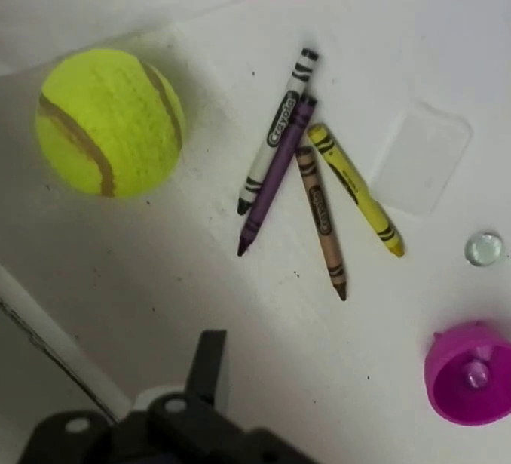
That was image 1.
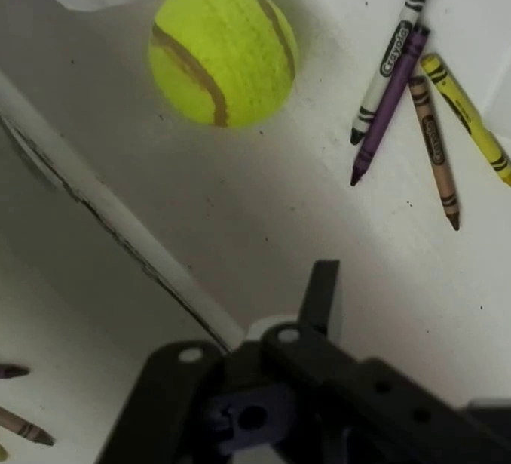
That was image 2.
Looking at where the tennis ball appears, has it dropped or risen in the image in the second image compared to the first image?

risen

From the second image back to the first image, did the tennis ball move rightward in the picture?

no

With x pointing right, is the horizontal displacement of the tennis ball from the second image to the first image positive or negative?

negative

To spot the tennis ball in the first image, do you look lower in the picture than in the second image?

yes

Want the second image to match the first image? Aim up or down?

up

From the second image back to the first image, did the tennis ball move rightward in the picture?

no

